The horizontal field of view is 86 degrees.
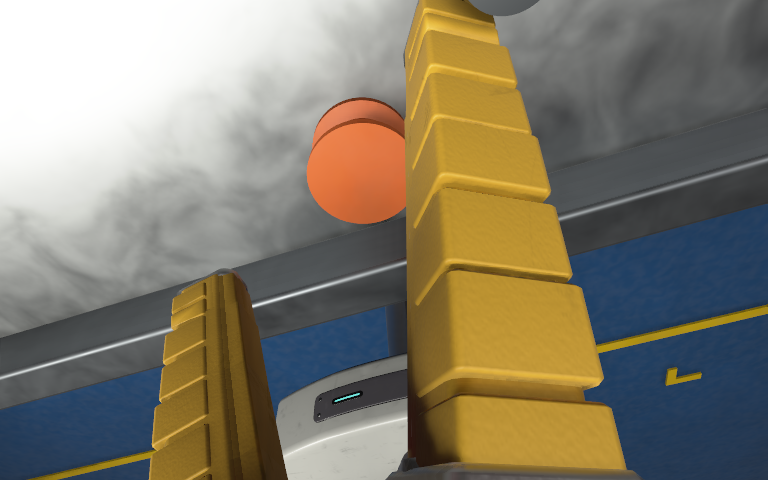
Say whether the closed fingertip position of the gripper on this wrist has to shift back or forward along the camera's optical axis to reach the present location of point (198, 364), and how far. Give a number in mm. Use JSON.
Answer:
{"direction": "back", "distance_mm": 32}

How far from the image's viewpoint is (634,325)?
5.751 feet

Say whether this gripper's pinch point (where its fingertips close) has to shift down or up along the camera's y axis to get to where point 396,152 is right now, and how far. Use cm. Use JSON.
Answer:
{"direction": "up", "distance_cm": 5.0}

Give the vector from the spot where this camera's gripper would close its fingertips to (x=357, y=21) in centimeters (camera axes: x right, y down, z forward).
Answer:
(-1.6, -12.6, 9.7)

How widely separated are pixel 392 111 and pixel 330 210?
0.075 m

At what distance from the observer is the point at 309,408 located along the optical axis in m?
0.452

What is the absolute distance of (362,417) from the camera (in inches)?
16.23

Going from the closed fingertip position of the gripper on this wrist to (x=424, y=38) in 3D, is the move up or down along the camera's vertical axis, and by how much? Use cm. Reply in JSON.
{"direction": "up", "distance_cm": 3.7}

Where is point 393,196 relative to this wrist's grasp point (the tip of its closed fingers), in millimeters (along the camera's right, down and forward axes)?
(6, -26, 117)

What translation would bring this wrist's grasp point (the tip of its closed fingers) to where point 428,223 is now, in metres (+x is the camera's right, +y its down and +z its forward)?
(0.006, -0.001, -0.084)

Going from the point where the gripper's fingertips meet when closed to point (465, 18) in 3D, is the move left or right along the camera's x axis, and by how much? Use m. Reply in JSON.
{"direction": "right", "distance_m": 0.017}

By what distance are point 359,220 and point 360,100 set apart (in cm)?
7.6

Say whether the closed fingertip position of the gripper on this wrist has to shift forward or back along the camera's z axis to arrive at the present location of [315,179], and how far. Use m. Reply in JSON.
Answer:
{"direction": "forward", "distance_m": 0.107}

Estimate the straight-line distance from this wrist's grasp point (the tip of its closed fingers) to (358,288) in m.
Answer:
0.154

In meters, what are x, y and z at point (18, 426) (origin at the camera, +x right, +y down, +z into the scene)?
(-1.738, 0.887, 1.953)

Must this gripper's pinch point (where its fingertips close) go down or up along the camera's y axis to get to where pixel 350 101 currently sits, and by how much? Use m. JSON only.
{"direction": "up", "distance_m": 0.087}

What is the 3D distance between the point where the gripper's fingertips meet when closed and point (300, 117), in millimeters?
162

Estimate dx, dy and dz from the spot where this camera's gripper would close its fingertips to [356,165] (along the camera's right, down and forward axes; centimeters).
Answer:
(-1.7, -4.3, 10.3)

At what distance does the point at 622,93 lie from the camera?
0.894 feet

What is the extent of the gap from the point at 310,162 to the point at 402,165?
0.179 ft
